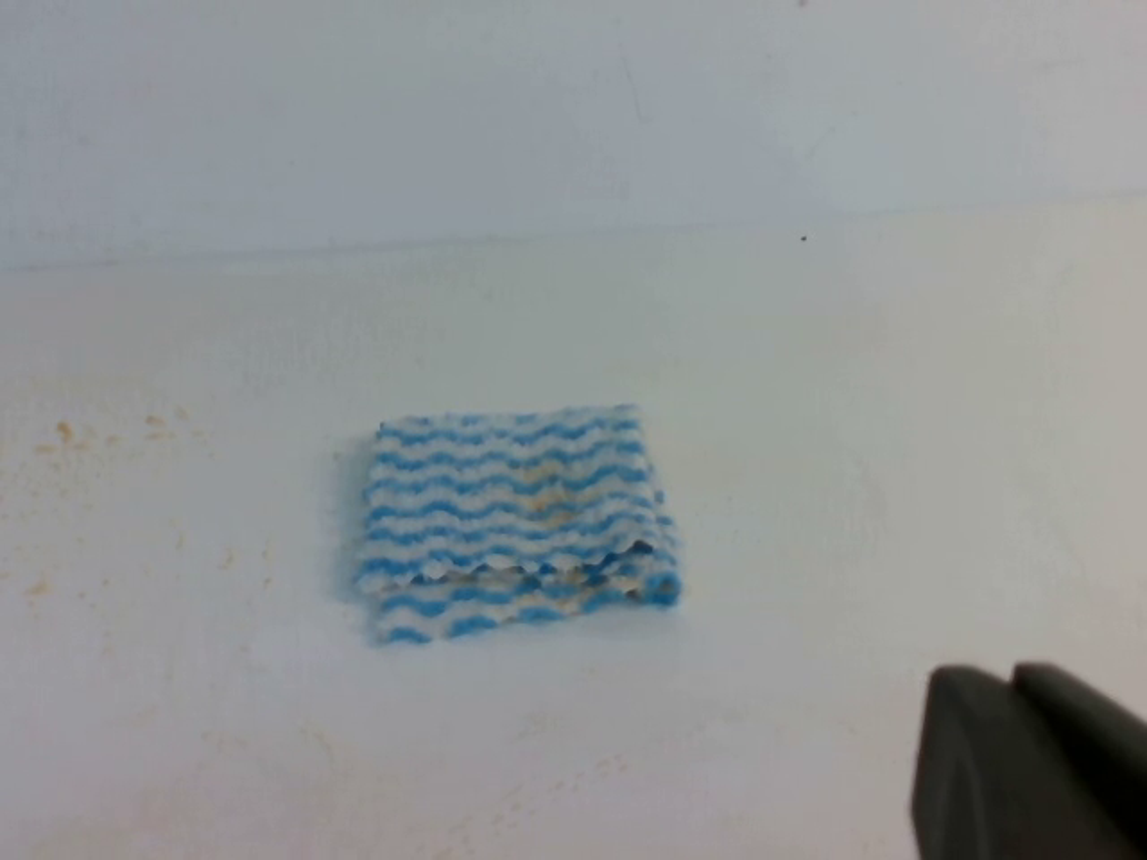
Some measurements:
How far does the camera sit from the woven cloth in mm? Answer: 395
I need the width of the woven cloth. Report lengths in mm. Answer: 109
